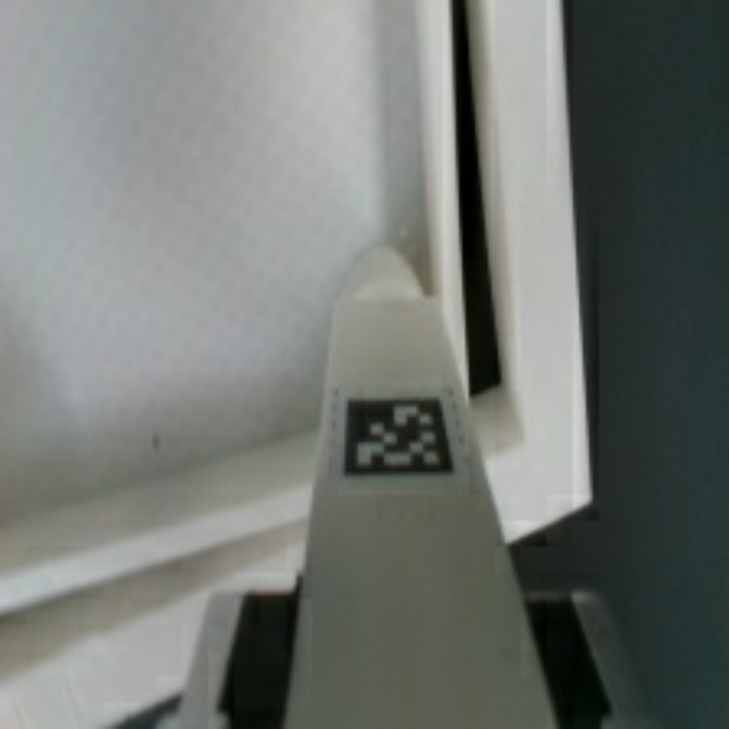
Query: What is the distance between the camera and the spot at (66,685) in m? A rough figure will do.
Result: 0.18
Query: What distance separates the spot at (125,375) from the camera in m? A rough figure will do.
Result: 0.19
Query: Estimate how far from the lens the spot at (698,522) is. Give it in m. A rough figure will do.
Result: 0.22
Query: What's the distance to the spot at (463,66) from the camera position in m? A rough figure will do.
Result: 0.17
